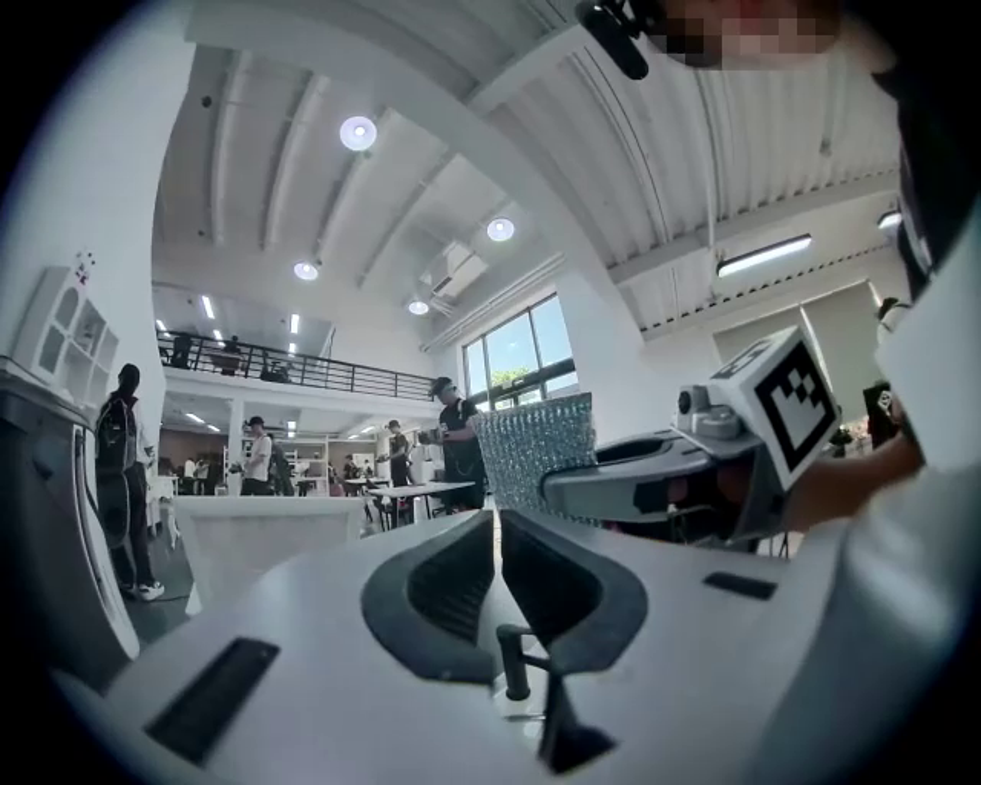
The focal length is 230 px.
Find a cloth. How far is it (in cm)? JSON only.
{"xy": [538, 445], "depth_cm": 15.1}
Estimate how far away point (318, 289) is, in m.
4.43
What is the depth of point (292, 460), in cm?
390.8
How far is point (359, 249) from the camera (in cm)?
422.9
